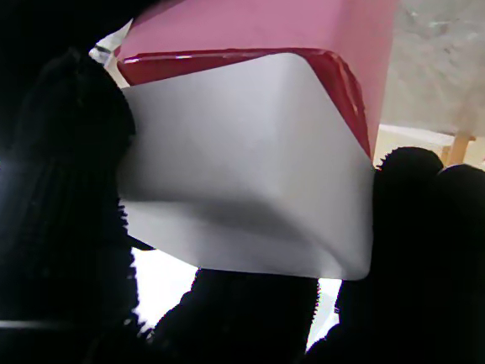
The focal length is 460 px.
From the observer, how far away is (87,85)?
88mm

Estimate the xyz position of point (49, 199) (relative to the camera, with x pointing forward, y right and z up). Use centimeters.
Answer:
(7.6, -3.2, -0.3)

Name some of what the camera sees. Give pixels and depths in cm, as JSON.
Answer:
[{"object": "container", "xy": [253, 162], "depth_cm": 8.9}]

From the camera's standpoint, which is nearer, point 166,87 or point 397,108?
point 166,87

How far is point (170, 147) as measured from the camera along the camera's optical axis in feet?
0.314

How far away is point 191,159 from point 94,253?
0.091 ft

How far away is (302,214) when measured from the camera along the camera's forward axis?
9.4cm

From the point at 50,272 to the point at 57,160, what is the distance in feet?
0.064

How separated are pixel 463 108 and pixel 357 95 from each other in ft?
1.386

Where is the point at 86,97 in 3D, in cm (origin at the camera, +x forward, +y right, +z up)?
(8.7, -3.0, 1.6)

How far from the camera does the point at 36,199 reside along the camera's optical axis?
75 mm

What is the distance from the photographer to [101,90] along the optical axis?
9.0 cm

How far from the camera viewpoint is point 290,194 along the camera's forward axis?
0.295ft

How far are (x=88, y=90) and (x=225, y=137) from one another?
0.091ft

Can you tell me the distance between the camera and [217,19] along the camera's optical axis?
10.3cm

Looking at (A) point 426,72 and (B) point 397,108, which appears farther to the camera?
(B) point 397,108

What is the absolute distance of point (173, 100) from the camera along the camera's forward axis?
97mm

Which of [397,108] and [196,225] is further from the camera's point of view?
[397,108]
